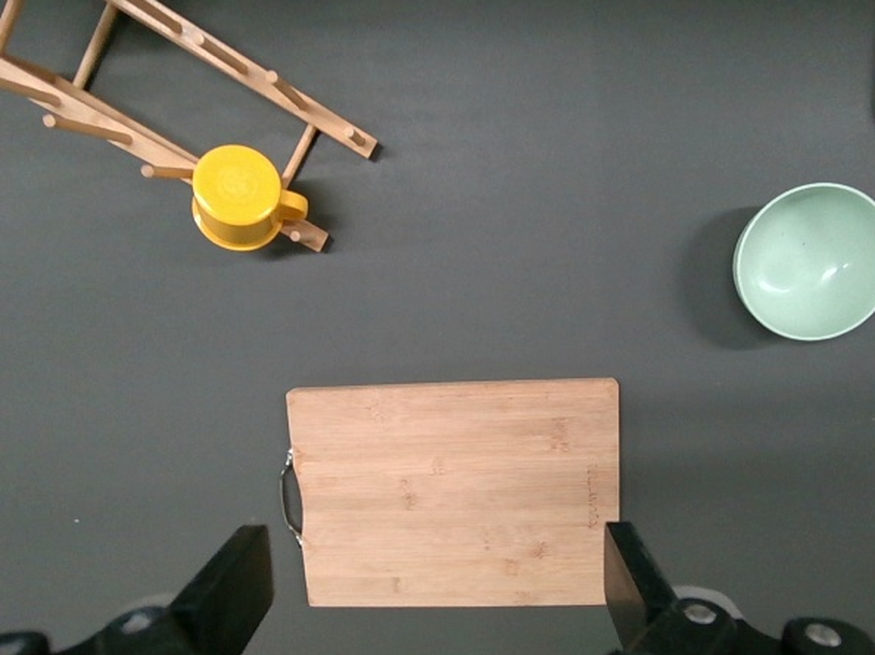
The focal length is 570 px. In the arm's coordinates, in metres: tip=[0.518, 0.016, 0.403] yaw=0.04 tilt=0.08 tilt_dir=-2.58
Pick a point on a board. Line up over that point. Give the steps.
Board: pixel (450, 486)
Spot straight below the gripper: (493, 355)
Error right in the image: about -0.046 m
Error up in the image: about -0.134 m
Image right, in the arm's axes = (cos(yaw), sin(yaw)) = (cos(0.04), sin(0.04)) = (0.999, 0.040)
Image up, in the arm's axes = (-sin(yaw), cos(yaw)) = (-0.040, 0.999)
Move = error right * image right + error up * image up = -0.046 * (0.999, 0.040) + (-0.134) * (-0.040, 0.999) = (-0.041, -0.136) m
Target = tip + move = (0.518, 0.016) + (-0.041, -0.136) = (0.477, -0.120) m
Distance to move = sqrt((-0.041)^2 + (-0.136)^2) = 0.142 m
Already lined up (within 0.02 m)? 0.142 >= 0.02, so no
